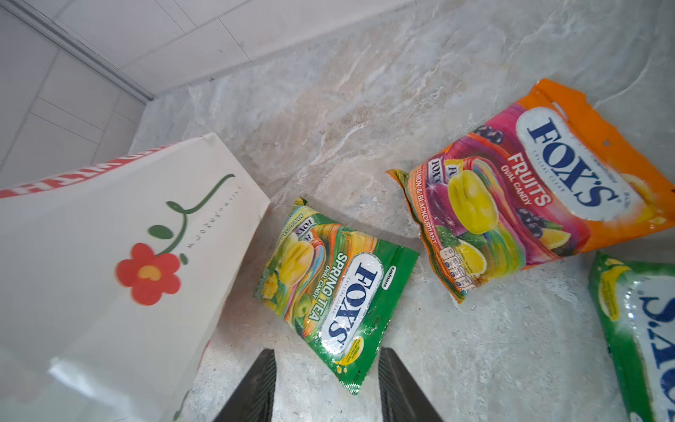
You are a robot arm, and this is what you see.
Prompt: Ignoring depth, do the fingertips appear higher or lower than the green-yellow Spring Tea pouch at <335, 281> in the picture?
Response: In the picture, the fingertips appear lower than the green-yellow Spring Tea pouch at <335, 281>.

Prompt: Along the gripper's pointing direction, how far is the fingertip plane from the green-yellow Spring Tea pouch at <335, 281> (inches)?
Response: Close to 5.4 inches.

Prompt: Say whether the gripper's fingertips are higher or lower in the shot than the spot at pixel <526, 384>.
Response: In the shot, the gripper's fingertips appear higher than the spot at pixel <526, 384>.

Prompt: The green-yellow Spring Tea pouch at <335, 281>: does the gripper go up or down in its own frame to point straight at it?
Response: In the end effector's frame, the vertical direction toward the green-yellow Spring Tea pouch at <335, 281> is down.

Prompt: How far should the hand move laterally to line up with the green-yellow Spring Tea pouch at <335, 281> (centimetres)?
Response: 1.3 centimetres to the right to line up with the green-yellow Spring Tea pouch at <335, 281>.

